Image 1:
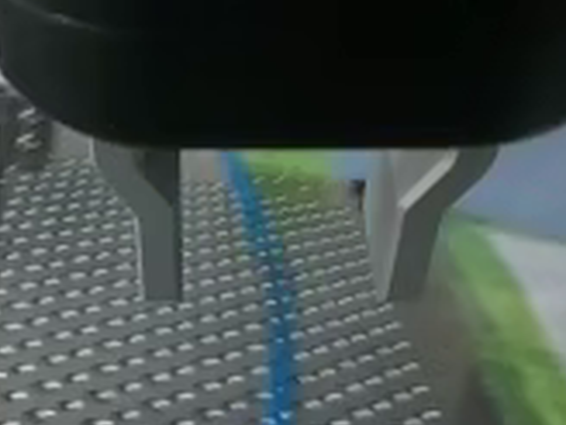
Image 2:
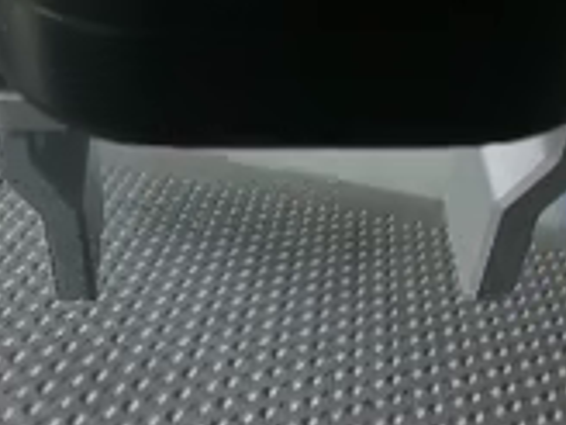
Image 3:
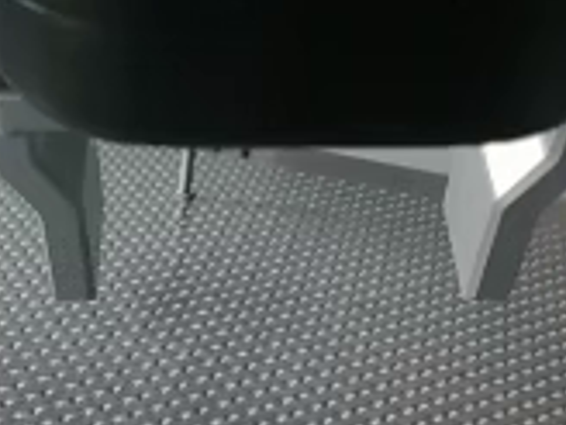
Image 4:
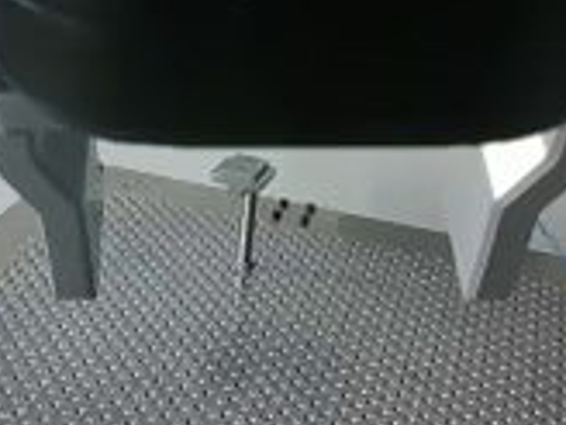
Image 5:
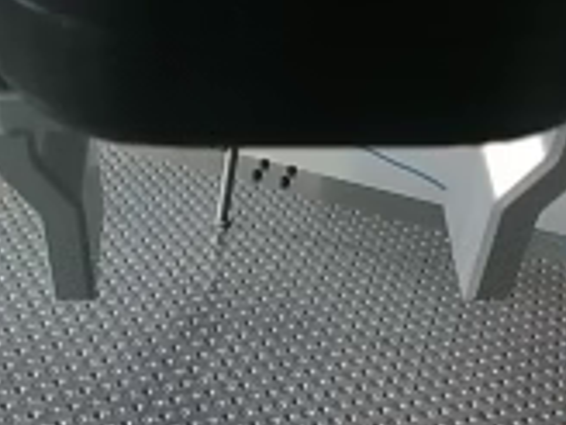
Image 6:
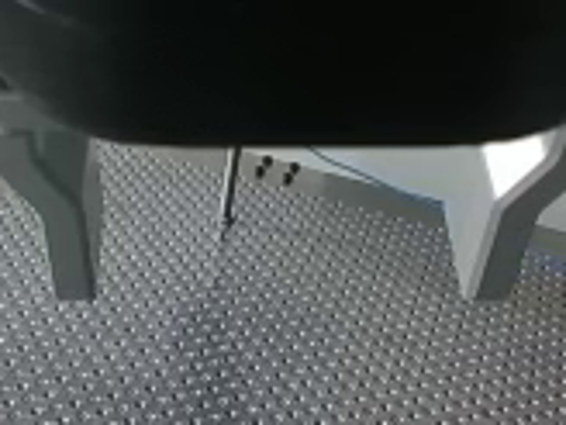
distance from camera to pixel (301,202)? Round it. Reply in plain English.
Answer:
Pixel (301,202) sits about 1.03 m away.
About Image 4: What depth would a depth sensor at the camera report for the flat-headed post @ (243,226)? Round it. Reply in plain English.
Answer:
I'd say 0.96 m.
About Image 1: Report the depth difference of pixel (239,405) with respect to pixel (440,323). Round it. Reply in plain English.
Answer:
-0.12 m.
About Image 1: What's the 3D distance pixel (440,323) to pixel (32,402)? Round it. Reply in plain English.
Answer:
Estimated: 0.23 m.
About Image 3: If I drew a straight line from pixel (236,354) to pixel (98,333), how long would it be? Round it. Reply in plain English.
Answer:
~0.10 m
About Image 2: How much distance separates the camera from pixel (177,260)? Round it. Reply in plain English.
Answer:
It's roughly 0.62 m from the lens.
